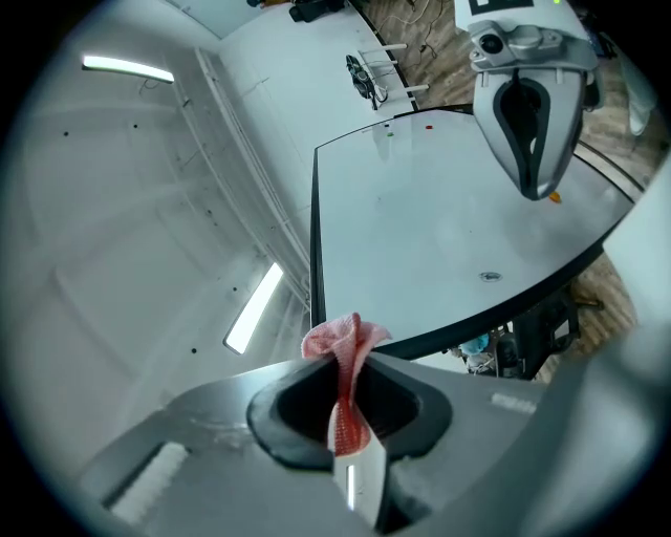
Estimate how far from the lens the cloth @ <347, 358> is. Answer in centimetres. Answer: approx. 9.1 cm
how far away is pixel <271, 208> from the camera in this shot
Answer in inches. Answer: approx. 88.5 in
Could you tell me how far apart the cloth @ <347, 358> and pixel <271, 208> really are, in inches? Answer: approx. 102.8 in
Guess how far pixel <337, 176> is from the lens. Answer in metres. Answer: approx. 0.425 m
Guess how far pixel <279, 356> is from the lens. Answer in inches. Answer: approx. 90.1 in
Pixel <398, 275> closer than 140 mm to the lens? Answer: no
